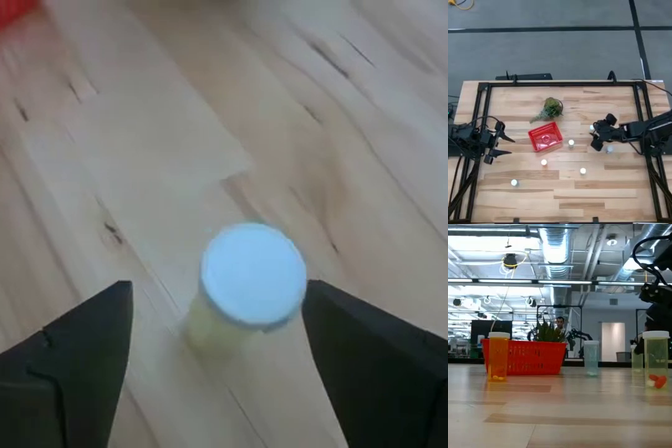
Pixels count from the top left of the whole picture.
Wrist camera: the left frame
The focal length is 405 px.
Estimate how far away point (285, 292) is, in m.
0.093
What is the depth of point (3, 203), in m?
0.170
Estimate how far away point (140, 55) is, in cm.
21.5
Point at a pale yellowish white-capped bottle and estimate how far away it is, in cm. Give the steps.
Position in the image: (252, 279)
Endpoints: (199, 279), (301, 306)
Apparent span = sqrt((301 - 199)^2 + (306 - 279)^2) = 106 px
True span: about 2.4 cm
Depth = focal length * true span / apparent span = 405 * 2.4 / 106 = 9.2 cm
